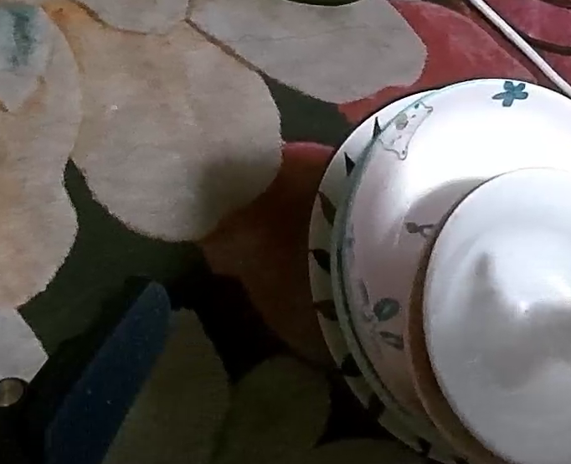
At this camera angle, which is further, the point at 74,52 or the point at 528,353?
the point at 74,52

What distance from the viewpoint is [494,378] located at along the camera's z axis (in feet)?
0.52

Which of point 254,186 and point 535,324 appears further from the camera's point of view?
point 254,186

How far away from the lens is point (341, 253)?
0.20m

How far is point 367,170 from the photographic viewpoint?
0.693 feet

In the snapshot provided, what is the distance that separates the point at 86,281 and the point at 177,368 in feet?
0.18

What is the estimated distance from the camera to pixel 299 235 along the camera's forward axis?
0.828ft

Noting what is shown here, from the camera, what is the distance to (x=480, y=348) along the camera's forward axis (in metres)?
0.16

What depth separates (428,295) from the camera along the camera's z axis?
0.16m

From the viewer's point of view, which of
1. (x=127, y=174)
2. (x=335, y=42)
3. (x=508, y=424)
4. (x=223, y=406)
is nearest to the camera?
(x=508, y=424)

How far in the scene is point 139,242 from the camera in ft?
0.77

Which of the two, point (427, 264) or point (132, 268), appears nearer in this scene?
point (427, 264)

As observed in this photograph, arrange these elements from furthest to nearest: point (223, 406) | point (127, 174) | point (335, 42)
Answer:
point (335, 42) → point (127, 174) → point (223, 406)

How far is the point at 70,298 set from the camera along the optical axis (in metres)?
0.22

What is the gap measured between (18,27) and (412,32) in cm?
24.7

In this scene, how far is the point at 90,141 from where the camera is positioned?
24.3 cm

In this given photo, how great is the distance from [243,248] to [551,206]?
0.455ft

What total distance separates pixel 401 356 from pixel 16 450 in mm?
158

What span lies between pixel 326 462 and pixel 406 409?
0.195 ft

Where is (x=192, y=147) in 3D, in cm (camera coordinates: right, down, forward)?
(-4.7, -4.1, 25.4)

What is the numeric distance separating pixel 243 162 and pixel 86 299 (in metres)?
0.10

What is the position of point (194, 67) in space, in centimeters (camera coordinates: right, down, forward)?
(-5.1, -8.7, 26.8)

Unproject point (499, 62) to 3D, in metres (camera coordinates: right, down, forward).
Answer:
(0.146, -0.115, 0.319)
